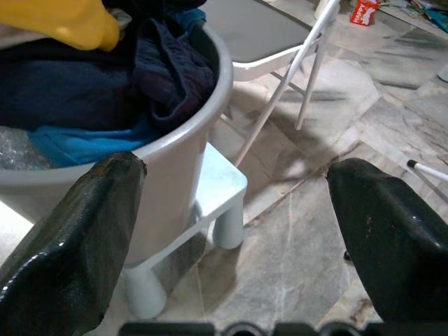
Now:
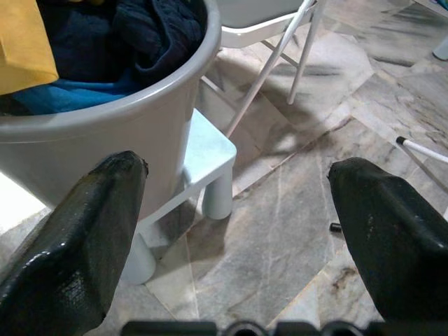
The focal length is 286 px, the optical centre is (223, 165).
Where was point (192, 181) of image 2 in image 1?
[204, 214]
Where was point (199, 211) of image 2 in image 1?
[210, 240]
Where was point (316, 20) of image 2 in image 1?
[321, 50]
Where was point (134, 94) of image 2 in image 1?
[152, 144]
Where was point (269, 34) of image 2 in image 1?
[277, 66]
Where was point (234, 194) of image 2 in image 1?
[244, 222]
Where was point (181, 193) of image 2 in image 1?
[193, 226]
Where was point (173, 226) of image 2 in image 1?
[184, 257]
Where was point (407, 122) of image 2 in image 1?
[417, 144]
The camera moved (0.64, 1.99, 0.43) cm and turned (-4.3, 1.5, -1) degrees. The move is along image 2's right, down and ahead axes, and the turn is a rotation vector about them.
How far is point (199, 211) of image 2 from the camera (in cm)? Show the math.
Same point in image 1: (210, 240)
Lens distortion: small
Corrected for the turn = (210, 240) rotated by (4.3, -1.5, 1) degrees = (202, 217)
Disparity in y = 217 - 211 = 6 px, too small to triangulate
Depth ≈ 82.6 cm
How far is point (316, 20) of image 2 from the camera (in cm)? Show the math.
Same point in image 1: (321, 50)
Lens distortion: small
Corrected for the turn = (321, 50) rotated by (4.3, -1.5, 1) degrees = (318, 27)
Disparity in y = 27 - 20 = 7 px, too small to triangulate
Depth ≈ 77.8 cm
